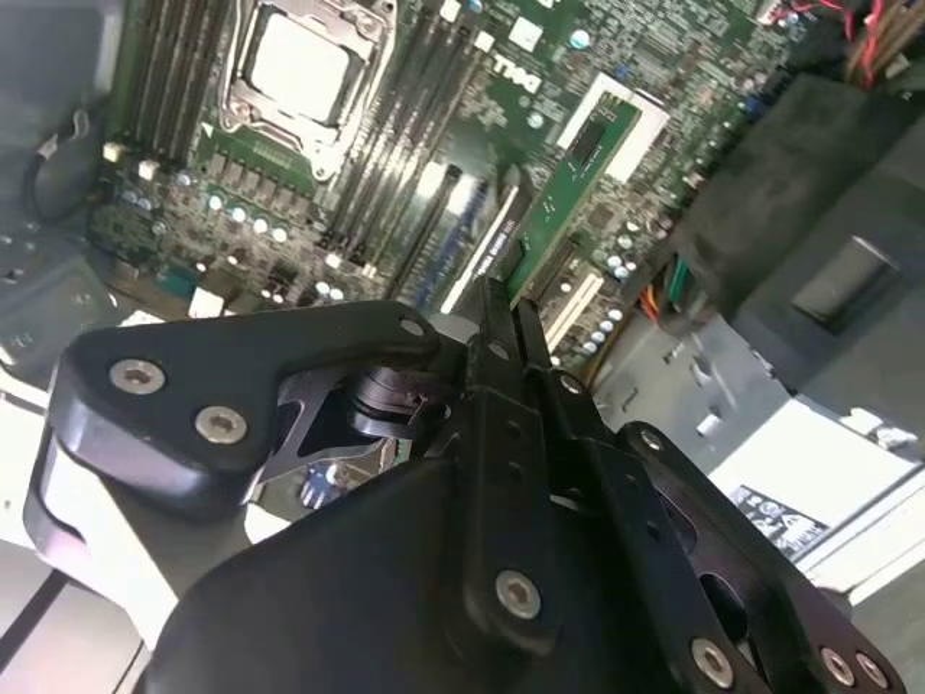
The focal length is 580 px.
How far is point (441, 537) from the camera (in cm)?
7.7
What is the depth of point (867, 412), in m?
0.217
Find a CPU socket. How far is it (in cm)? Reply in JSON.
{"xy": [307, 64], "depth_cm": 29.3}
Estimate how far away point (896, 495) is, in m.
0.234
